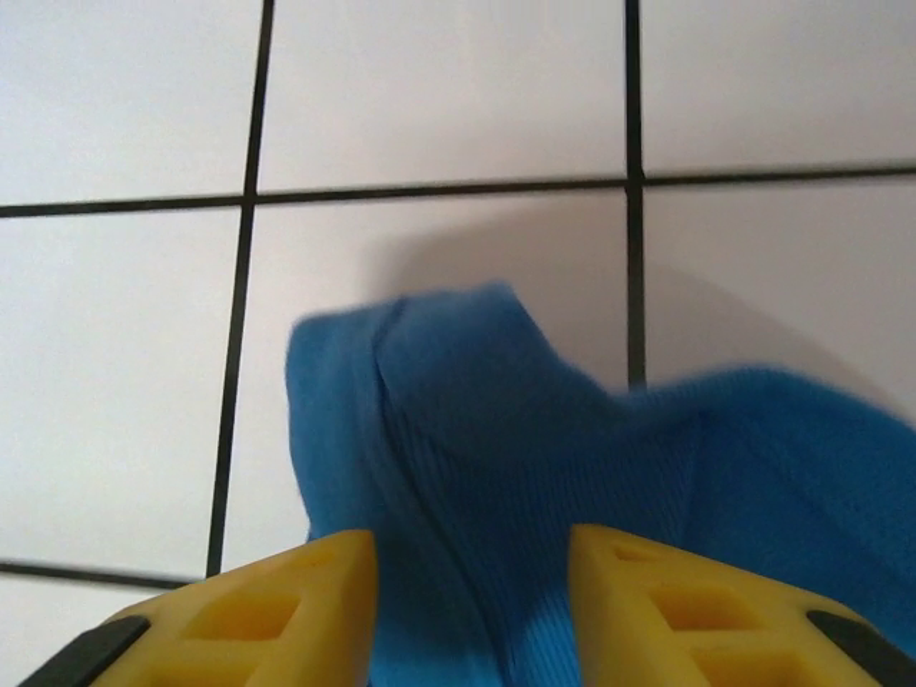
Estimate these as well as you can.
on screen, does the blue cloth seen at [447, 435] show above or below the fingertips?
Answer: above
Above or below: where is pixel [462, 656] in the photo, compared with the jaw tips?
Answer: below
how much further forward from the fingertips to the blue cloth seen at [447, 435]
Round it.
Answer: 2 cm
